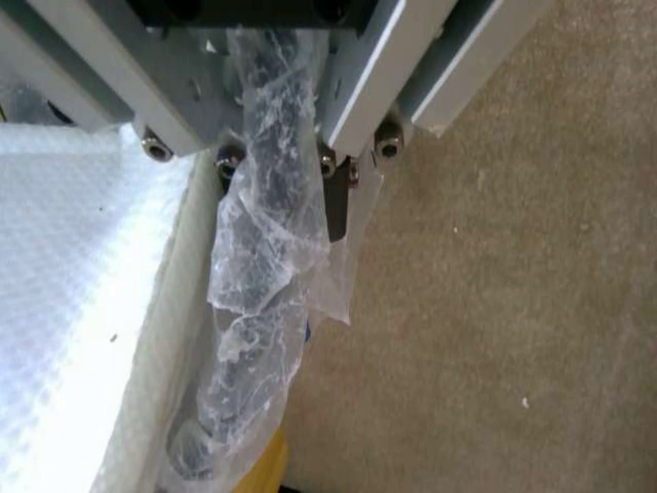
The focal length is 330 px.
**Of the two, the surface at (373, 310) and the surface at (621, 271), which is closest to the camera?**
The surface at (621, 271).

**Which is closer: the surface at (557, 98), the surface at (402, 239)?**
The surface at (557, 98).

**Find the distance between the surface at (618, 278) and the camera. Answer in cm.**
37.2 centimeters.

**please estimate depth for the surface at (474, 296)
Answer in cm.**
44.1 centimeters.

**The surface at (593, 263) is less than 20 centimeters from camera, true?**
Nope.

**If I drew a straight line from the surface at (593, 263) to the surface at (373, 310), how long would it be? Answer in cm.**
27.3 centimeters.

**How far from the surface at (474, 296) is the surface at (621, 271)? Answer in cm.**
15.4 centimeters.

